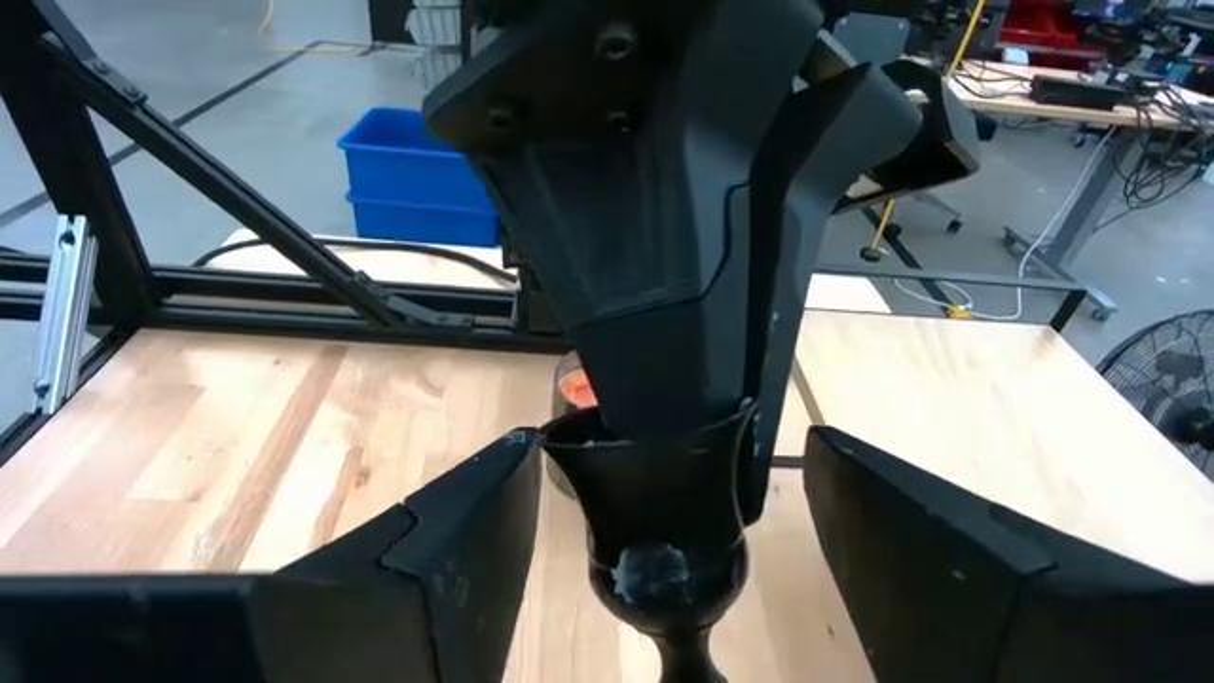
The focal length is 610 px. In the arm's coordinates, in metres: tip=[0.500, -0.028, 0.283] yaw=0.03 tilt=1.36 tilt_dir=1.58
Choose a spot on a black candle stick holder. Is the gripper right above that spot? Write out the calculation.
Black candle stick holder: pixel (655, 486)
Spot straight below the gripper: (670, 446)
Gap right in the image ≈ -0.006 m
Gap up in the image ≈ -0.022 m
Image right, in the arm's axes = (cos(yaw), sin(yaw)) = (cos(0.03), sin(0.03)) = (1.000, 0.030)
Image up, in the arm's axes = (-sin(yaw), cos(yaw)) = (-0.030, 1.000)
Move = gap right × image right + gap up × image up = -0.006 × (1.000, 0.030) + (-0.022) × (-0.030, 1.000) = (-0.005, -0.022) m
New position = tip + move = (0.500, -0.028) + (-0.005, -0.022) = (0.495, -0.050) m
Distance to move = √((-0.005)² + (-0.022)²) = 0.023 m
Lined up (within 0.02 m)? 0.023 ≥ 0.02, so no
